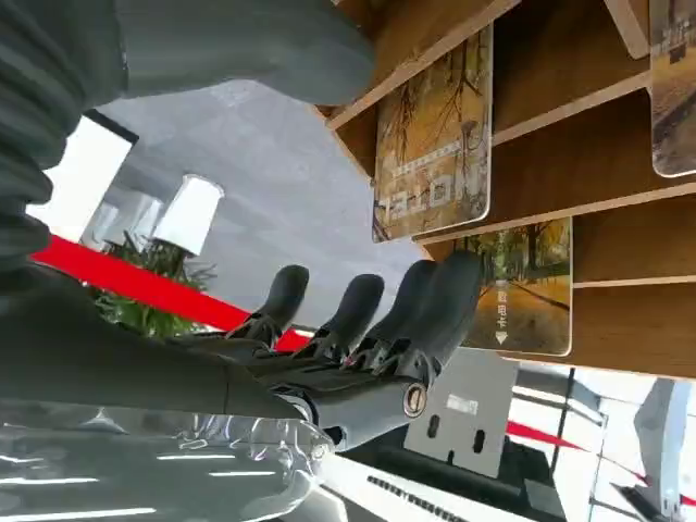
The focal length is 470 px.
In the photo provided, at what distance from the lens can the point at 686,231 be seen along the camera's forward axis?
0.361ft

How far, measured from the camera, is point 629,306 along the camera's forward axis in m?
0.139

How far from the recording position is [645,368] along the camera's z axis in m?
0.127

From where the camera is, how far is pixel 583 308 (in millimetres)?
151

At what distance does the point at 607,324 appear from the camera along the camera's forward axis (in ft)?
0.466

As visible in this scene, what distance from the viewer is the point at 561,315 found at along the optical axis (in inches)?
5.16

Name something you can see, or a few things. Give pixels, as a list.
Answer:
- card (435, 131)

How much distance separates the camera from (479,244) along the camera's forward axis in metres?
0.164

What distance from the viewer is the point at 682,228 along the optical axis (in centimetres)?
11.1
